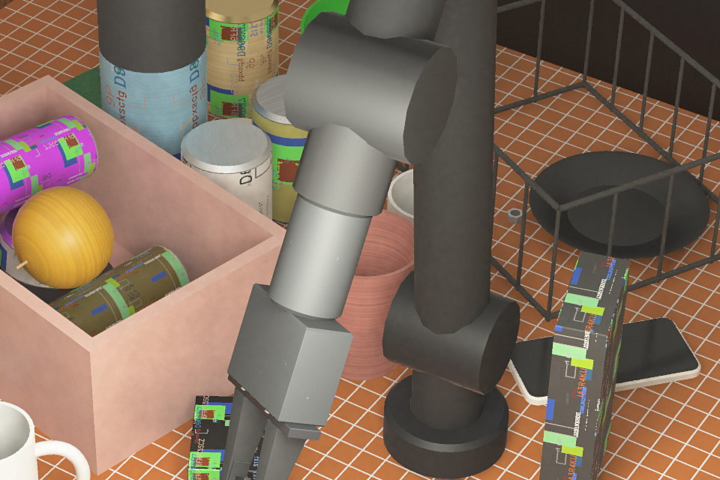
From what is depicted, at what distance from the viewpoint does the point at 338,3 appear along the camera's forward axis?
84.97 inches

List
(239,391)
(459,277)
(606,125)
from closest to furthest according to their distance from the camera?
1. (239,391)
2. (459,277)
3. (606,125)

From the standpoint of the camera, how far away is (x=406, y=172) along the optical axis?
1.847 m

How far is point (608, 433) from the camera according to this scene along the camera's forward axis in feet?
5.614

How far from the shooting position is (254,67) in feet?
6.604

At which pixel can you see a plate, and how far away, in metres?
(631, 207), 1.952 metres

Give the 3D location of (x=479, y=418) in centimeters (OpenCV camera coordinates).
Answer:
(8.9, 13.3, 168.6)

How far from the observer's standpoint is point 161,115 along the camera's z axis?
6.076 ft

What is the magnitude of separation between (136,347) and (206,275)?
79mm

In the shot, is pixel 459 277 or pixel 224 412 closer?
pixel 459 277

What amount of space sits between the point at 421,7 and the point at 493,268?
0.604 metres

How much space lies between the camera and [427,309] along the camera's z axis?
1609mm

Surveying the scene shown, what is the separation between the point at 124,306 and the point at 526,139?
0.454 metres

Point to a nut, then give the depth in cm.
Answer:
[514, 215], 194.4 cm

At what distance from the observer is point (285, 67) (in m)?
2.120

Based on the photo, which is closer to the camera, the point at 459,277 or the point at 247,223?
the point at 459,277

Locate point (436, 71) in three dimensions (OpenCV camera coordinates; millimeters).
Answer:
(44, -97, 1300)

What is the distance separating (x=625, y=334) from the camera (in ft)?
5.938

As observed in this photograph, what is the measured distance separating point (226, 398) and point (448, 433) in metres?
0.171
